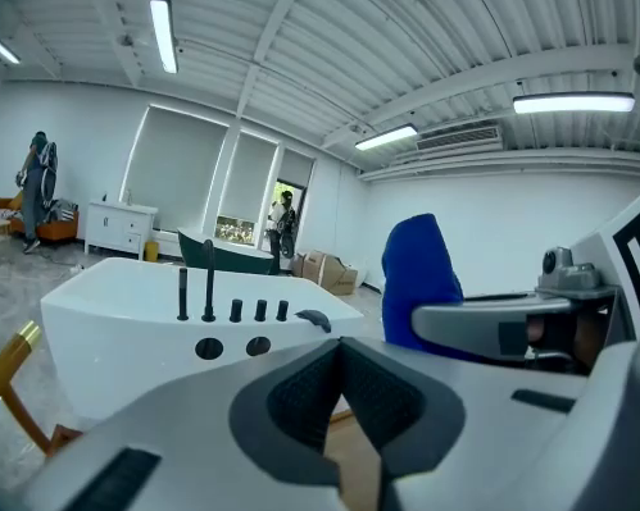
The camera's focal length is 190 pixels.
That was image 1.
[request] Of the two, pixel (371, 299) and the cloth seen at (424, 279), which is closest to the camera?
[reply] The cloth seen at (424, 279).
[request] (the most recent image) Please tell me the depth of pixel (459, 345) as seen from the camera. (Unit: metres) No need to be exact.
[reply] About 0.1m.
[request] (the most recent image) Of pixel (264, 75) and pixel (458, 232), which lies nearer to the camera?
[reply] Pixel (264, 75).
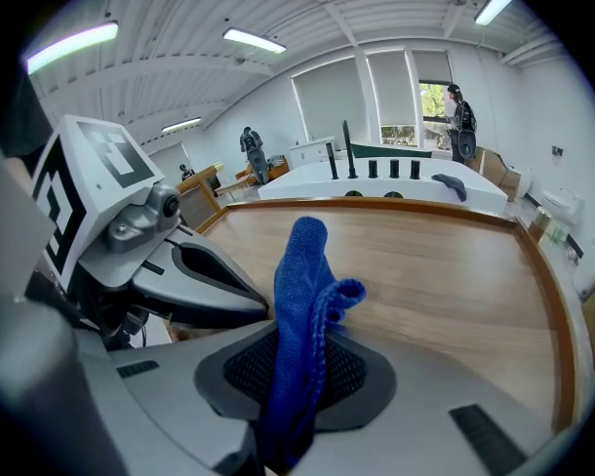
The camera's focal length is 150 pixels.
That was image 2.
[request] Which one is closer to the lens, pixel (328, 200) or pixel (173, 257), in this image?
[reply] Pixel (173, 257).
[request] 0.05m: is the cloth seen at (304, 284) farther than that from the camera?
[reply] Yes.
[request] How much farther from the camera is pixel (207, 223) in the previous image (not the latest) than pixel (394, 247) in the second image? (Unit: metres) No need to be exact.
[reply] 3.1m.
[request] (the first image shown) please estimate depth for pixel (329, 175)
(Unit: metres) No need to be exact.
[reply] About 4.0m.
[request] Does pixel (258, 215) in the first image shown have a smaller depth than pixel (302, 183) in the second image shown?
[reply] No.
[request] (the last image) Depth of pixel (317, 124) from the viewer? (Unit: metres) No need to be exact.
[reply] About 3.1m.
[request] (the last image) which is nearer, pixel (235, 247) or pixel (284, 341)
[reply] Pixel (284, 341).
